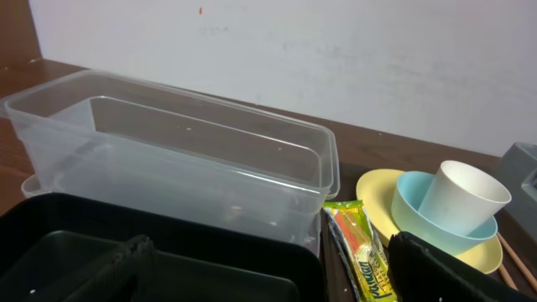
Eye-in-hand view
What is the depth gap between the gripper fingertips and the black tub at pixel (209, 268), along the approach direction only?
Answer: 10.9 cm
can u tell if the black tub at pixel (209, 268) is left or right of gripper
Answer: left
